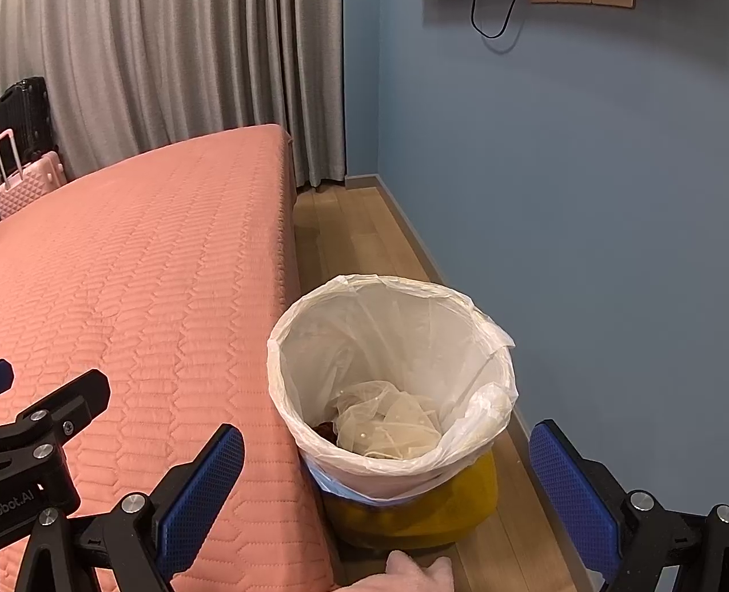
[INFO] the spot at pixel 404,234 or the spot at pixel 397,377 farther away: spot at pixel 404,234
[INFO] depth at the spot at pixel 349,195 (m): 1.8
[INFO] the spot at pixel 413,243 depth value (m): 1.4
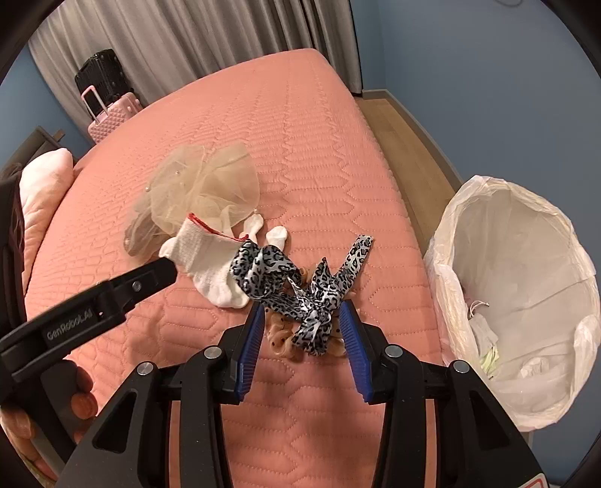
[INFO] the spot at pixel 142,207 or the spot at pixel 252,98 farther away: spot at pixel 252,98
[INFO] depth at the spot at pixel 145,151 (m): 0.4
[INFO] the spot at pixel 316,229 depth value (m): 0.2
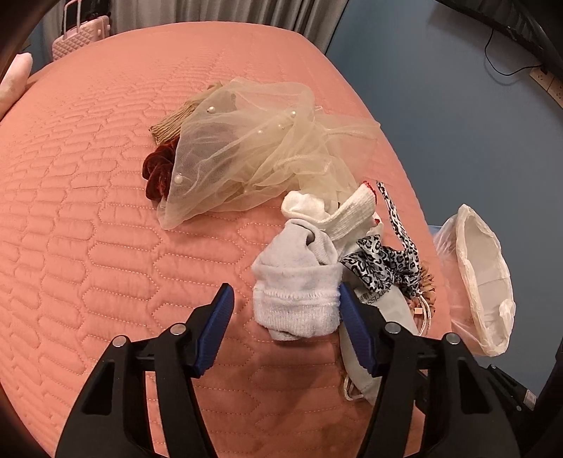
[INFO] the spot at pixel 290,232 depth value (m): 0.1
